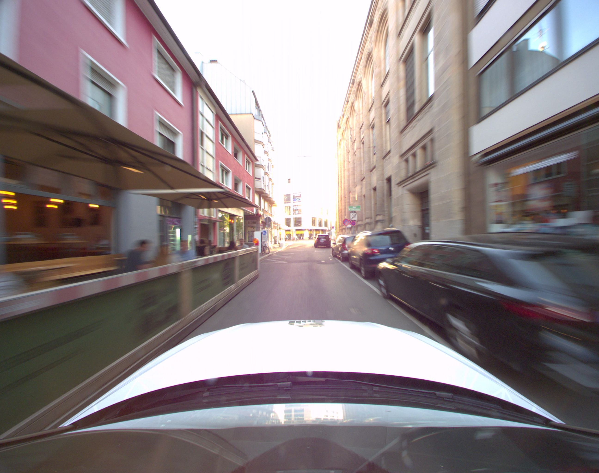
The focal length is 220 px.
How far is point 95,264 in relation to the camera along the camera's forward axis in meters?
6.52

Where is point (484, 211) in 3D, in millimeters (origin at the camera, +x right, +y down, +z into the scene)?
(5786, -742, 7179)

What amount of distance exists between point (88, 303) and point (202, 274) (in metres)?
2.33

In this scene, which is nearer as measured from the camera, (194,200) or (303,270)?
(194,200)

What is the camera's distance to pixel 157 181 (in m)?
5.03

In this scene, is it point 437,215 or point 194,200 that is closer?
point 194,200

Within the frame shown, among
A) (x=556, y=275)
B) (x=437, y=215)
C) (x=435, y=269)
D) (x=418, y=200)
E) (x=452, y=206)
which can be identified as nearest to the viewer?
(x=556, y=275)

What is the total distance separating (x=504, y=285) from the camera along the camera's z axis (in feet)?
7.40

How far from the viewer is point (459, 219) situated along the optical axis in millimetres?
7984

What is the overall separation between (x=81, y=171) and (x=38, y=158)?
665 mm

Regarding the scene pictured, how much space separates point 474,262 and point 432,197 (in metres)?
7.65

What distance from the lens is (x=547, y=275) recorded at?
2.51 metres

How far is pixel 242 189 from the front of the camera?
20671 mm

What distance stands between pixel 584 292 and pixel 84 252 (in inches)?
429

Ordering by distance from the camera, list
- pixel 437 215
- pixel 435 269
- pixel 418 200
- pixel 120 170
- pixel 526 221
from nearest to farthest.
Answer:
pixel 435 269
pixel 120 170
pixel 526 221
pixel 437 215
pixel 418 200

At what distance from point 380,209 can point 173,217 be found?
13.6 m

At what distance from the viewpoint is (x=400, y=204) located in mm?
12616

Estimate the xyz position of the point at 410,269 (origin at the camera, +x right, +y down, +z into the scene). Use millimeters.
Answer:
(1903, 607, 4012)

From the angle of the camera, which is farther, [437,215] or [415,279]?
[437,215]

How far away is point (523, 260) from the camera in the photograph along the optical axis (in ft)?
7.76

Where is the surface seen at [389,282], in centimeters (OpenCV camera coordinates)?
(190, 102, 496)

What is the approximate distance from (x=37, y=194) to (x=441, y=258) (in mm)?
8594

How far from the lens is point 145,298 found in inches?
109
